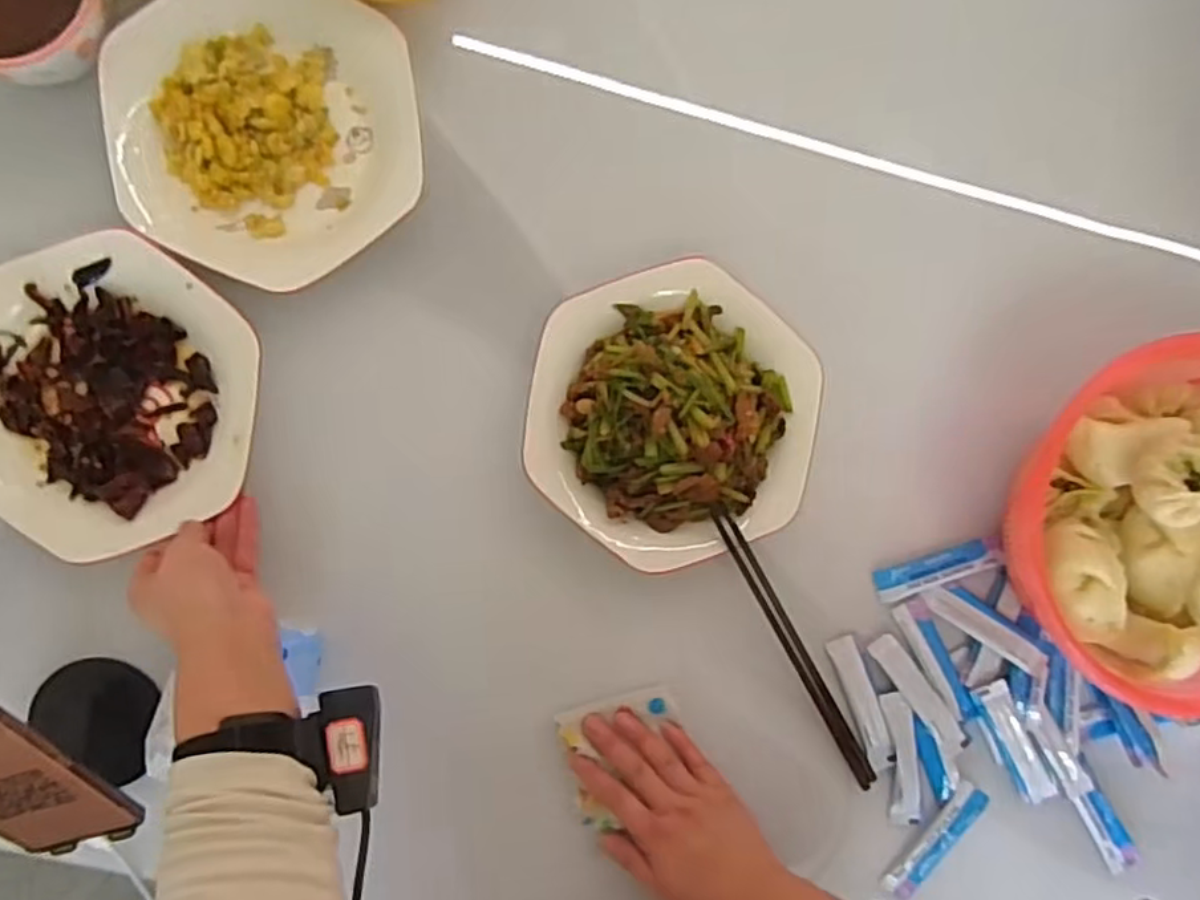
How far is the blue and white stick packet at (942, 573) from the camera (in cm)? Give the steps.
Edges: (875, 591), (1000, 551)
Actual span ~ 10.0 cm
Span in the image = sqrt((1000 - 875)**2 + (591 - 551)**2) = 131 px
Focal length ~ 810 px
Distance = focal length * actual span / span in the image = 810 * 10.0 / 131 = 61.8 cm
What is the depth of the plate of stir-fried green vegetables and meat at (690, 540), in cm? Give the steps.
Edges: (671, 262), (671, 572)
Actual span ~ 22.0 cm
Span in the image = 572 - 262 = 310 px
Distance = focal length * actual span / span in the image = 810 * 22.0 / 310 = 57.5 cm
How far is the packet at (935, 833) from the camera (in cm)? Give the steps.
Edges: (980, 789), (890, 894)
Actual span ~ 10.7 cm
Span in the image = sqrt((980 - 890)**2 + (894 - 789)**2) = 138 px
Distance = focal length * actual span / span in the image = 810 * 10.7 / 138 = 62.8 cm
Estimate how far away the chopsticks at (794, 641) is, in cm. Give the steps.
Edges: (719, 513), (871, 786)
Actual span ~ 23.1 cm
Span in the image = sqrt((871 - 719)**2 + (786 - 513)**2) = 312 px
Distance = focal length * actual span / span in the image = 810 * 23.1 / 312 = 60.0 cm
